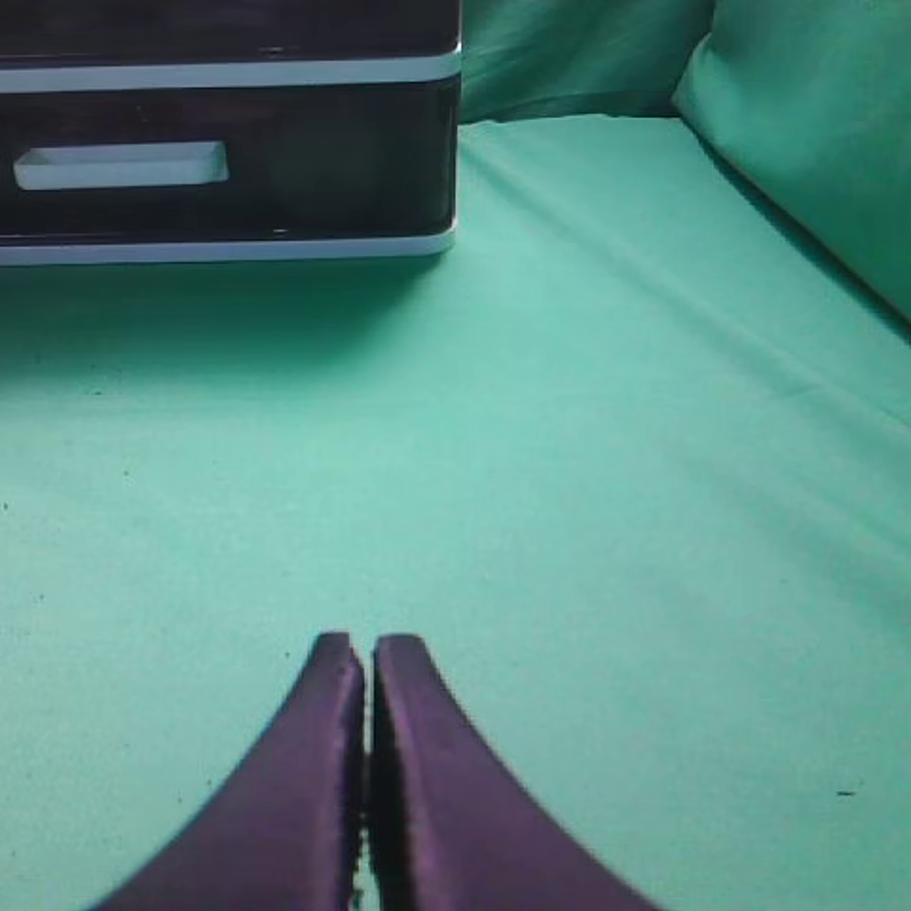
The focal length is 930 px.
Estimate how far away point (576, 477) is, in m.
0.361
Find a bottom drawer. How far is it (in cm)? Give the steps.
Location: (137, 181)
Opposite edges: (139, 92), (145, 259)
Apparent size = sqrt((145 - 139)^2 + (259 - 92)^2) = 167 px
True size: about 8.9 cm
Distance = focal length * true size / apparent size = 930 * 8.9 / 167 = 49.6 cm
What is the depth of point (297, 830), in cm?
7.3
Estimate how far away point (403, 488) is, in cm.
36.1
